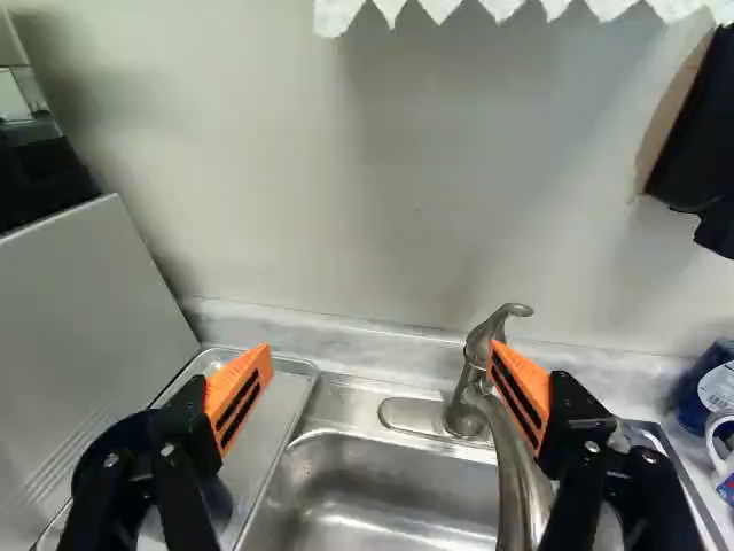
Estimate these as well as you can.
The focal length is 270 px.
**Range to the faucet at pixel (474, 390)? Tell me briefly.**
The estimated depth of the faucet at pixel (474, 390) from the camera is 33.3 centimeters.

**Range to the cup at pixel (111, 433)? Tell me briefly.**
The estimated depth of the cup at pixel (111, 433) from the camera is 25.5 centimeters.

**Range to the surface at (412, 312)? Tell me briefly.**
The estimated depth of the surface at (412, 312) from the camera is 45.9 centimeters.

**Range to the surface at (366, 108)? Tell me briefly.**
The estimated depth of the surface at (366, 108) from the camera is 30.4 centimeters.

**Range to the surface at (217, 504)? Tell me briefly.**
The estimated depth of the surface at (217, 504) from the camera is 30.6 centimeters.

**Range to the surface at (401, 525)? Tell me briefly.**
The estimated depth of the surface at (401, 525) from the camera is 47.5 centimeters.

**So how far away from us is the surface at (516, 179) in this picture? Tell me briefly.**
The z-distance from the camera to the surface at (516, 179) is 31.7 centimeters.

